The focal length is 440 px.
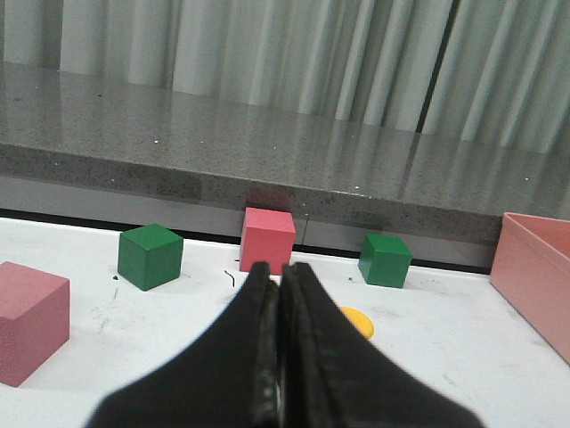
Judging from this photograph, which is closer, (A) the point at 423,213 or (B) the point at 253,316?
(B) the point at 253,316

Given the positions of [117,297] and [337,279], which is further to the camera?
[337,279]

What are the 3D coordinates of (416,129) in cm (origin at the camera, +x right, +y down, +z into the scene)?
(36.8, -18.1, 123.3)

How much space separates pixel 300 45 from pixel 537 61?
25.01 inches

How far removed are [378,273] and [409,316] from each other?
65 mm

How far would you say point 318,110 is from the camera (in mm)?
1194

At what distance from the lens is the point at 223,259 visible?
0.55 metres

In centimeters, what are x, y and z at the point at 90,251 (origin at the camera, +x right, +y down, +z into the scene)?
(-22.6, 6.7, 50.9)

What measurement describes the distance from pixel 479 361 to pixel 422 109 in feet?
2.95

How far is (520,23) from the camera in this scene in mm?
1160

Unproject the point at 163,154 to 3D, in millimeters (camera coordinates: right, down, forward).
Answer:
(-165, -53, 591)

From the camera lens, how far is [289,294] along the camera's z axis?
105 millimetres

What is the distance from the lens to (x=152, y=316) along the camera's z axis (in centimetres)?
42.0

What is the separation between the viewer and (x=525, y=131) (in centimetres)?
128.3

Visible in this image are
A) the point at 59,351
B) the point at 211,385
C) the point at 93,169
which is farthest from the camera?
the point at 93,169

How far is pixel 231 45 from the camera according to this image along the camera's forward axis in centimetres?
113.8

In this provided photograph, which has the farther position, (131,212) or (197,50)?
(197,50)

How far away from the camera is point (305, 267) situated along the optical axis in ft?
0.39

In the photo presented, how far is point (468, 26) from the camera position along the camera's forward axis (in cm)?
114.9

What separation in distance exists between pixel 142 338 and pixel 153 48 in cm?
89.0

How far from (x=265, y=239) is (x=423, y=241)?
0.798 feet

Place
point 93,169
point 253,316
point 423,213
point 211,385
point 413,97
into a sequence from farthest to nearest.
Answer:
point 413,97
point 423,213
point 93,169
point 253,316
point 211,385

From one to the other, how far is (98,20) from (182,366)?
3.839ft
